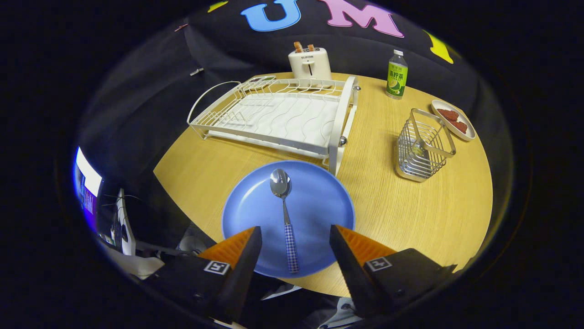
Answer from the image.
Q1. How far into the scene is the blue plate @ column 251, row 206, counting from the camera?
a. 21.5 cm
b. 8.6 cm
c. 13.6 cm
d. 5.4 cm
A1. a. 21.5 cm

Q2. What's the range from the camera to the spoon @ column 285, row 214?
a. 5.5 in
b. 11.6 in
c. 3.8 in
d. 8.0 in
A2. d. 8.0 in

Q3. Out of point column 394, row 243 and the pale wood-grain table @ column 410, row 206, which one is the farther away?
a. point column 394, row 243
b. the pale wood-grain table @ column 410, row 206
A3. b. the pale wood-grain table @ column 410, row 206

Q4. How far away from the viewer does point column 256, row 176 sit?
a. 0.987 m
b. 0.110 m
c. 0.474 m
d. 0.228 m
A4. d. 0.228 m

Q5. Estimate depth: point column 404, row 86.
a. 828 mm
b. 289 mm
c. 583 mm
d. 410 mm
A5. b. 289 mm

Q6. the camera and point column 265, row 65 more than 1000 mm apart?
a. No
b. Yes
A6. a. No

